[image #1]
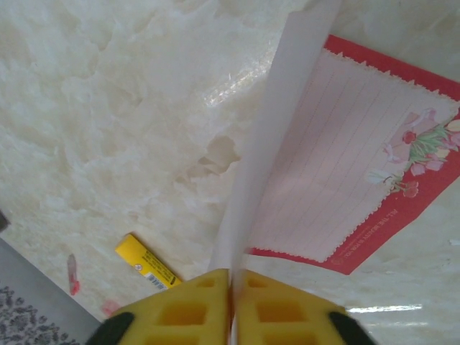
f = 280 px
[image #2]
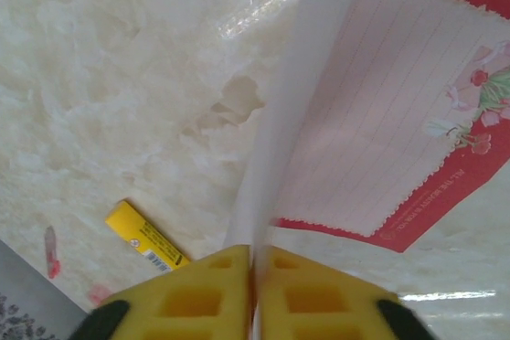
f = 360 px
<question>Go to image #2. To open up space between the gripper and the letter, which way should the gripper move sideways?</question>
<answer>left</answer>
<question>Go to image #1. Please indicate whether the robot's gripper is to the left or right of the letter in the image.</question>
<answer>left</answer>
